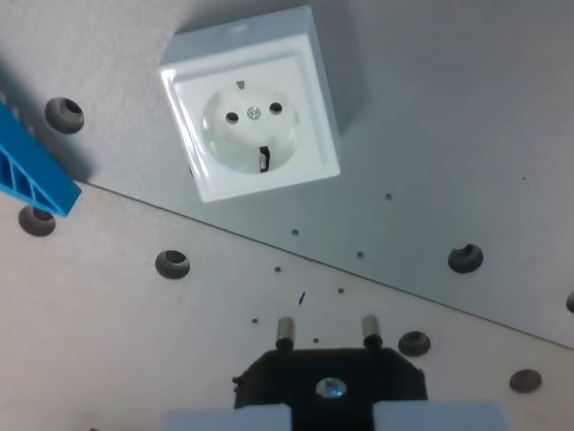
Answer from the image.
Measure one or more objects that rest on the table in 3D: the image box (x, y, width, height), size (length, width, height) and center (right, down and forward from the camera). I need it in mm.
- white power socket: [160, 6, 180, 196], [61, 60, 51], [-12, -49, 311] mm

